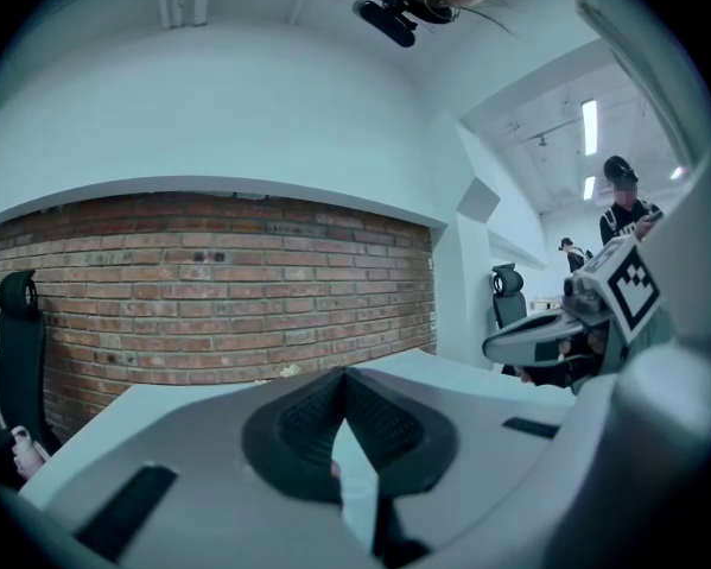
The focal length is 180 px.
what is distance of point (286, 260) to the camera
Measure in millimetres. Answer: Around 621mm.
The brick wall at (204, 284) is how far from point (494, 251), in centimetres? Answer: About 210.5cm apart.
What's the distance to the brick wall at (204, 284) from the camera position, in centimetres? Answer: It's about 47.8cm away.
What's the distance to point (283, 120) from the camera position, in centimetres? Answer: The camera is 49.5cm from point (283, 120).
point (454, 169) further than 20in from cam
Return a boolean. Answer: true
